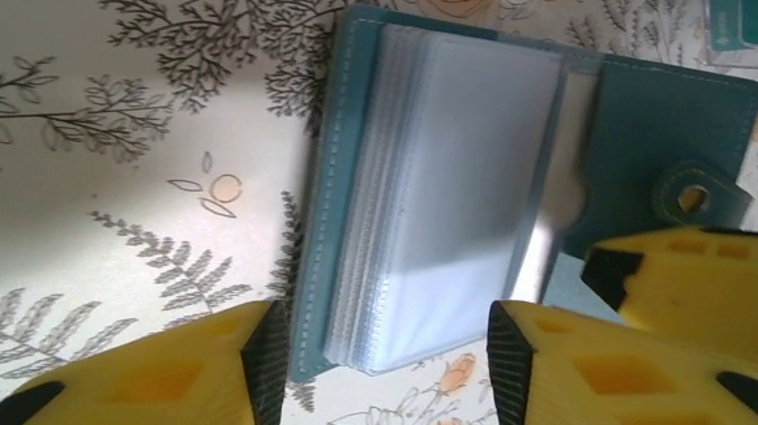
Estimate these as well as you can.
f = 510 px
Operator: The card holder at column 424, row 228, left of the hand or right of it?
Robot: right
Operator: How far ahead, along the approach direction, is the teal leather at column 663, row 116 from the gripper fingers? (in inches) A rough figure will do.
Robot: 4 in
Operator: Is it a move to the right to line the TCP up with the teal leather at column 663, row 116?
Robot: yep
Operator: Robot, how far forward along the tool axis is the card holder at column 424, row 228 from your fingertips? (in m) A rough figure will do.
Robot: 0.04 m
